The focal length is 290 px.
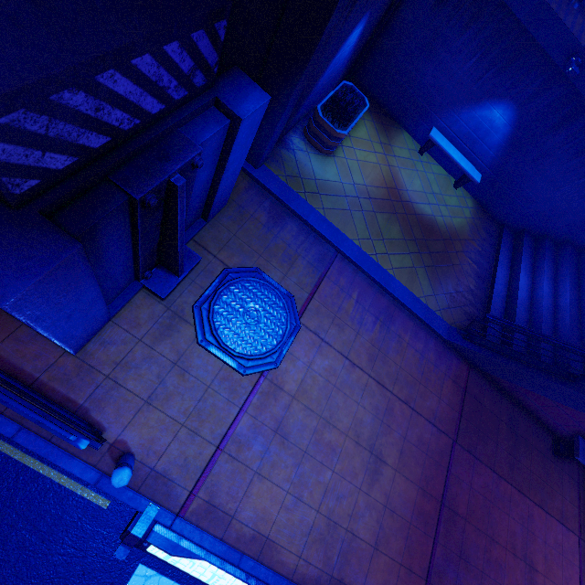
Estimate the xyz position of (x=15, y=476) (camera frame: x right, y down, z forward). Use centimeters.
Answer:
(-372, 247, 392)

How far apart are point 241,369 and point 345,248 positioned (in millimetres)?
3970

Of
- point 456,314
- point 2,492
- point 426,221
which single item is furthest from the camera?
point 426,221

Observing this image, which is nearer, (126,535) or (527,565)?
(126,535)

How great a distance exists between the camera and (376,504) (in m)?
5.78

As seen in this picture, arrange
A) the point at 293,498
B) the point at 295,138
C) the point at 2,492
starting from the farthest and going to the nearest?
the point at 295,138, the point at 293,498, the point at 2,492

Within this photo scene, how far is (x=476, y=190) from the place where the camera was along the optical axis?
11.0 m

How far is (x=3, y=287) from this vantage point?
221 centimetres

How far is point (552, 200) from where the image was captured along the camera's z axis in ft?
33.0

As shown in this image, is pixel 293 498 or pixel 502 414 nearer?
pixel 293 498

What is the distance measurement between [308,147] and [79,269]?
696cm

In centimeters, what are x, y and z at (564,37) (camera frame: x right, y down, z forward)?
(678, -637, 730)

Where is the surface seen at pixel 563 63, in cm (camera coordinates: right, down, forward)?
(707, -597, 762)

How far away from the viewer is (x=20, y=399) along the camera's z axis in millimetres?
3129

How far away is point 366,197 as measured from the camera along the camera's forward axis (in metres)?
8.46

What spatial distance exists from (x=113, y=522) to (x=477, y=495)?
25.0 feet

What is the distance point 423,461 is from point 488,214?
9527 mm

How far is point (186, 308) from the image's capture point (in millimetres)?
5398

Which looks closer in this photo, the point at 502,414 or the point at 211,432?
the point at 211,432

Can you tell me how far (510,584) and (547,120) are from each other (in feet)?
39.6

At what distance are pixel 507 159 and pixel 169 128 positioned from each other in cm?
1106

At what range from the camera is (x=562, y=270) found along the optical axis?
1011cm

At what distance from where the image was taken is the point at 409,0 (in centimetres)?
814
